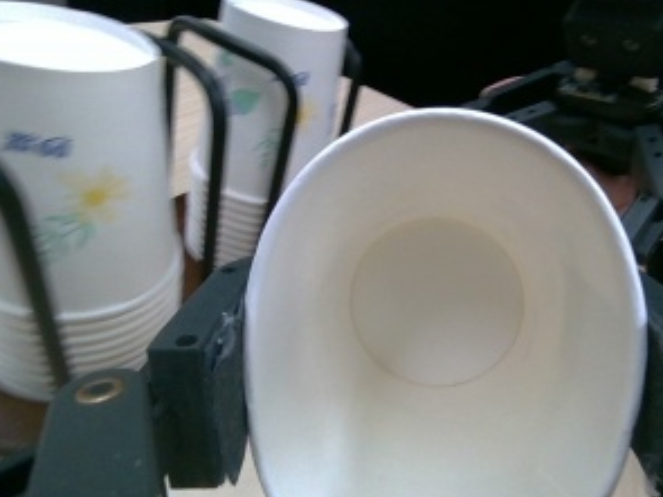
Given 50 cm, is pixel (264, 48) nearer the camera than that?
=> Yep.
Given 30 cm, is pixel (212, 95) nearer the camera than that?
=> Yep.
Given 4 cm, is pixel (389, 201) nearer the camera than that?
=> Nope.
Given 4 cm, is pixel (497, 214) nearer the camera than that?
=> Nope.
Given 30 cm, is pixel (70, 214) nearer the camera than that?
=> Yep.
